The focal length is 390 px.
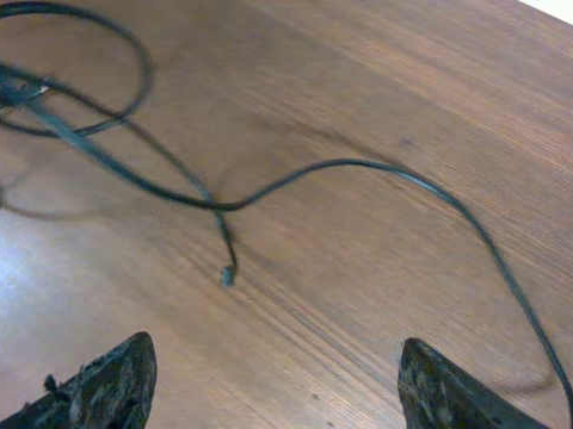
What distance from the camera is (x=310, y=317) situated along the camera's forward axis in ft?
1.172

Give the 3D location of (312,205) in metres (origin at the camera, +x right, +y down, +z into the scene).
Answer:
(0.025, -0.009, 0.378)

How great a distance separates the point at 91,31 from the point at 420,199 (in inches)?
16.02

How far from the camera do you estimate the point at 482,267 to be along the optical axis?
14.01 inches

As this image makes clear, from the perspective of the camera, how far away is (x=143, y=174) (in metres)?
0.396

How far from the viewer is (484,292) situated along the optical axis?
1.153ft

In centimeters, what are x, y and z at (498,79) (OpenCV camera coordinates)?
(21.4, -13.7, 39.1)

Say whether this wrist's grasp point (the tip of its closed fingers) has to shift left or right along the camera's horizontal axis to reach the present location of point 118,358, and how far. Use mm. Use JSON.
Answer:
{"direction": "left", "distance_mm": 32}

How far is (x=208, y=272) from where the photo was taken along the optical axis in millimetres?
372

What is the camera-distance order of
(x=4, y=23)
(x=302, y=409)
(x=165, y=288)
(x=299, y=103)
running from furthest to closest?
(x=4, y=23) → (x=299, y=103) → (x=165, y=288) → (x=302, y=409)

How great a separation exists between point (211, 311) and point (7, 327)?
0.206 m

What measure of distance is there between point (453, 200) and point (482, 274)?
7.3 centimetres

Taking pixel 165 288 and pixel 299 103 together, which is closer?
pixel 165 288

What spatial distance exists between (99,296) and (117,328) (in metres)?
0.037

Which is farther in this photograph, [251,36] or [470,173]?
[251,36]

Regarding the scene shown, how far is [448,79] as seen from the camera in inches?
15.55

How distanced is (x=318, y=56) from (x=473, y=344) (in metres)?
0.319

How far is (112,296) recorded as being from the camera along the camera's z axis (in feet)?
1.225

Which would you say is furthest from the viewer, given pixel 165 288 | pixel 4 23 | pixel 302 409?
pixel 4 23

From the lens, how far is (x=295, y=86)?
0.404 meters

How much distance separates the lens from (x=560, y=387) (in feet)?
1.088

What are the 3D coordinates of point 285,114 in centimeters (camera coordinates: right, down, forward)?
(-0.1, -10.3, 39.9)

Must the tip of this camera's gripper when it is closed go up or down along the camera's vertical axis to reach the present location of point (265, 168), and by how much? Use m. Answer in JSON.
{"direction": "up", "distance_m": 0.081}

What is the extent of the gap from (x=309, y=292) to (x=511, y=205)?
207 millimetres

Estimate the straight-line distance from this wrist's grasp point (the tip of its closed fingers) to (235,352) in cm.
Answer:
28.0

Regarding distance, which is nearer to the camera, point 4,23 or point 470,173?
point 470,173

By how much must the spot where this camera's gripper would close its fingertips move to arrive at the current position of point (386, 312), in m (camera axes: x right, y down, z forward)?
(0.092, 0.055, 0.259)
